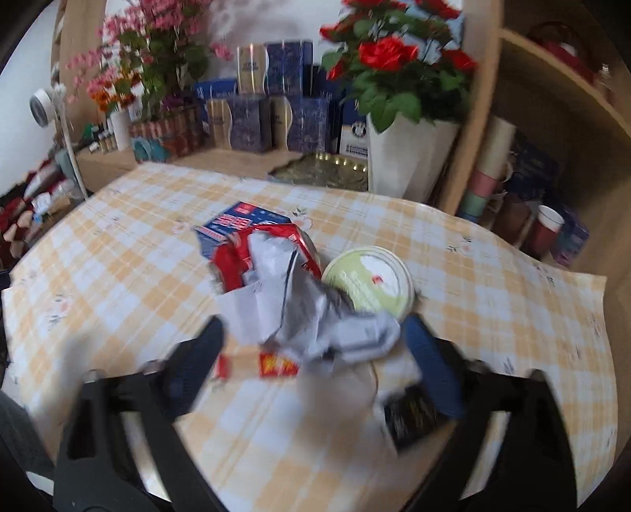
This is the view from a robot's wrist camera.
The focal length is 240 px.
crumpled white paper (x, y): (316, 315)
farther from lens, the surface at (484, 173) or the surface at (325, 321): The surface at (484, 173).
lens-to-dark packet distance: 5.8 inches.
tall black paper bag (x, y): Tall black paper bag not found.
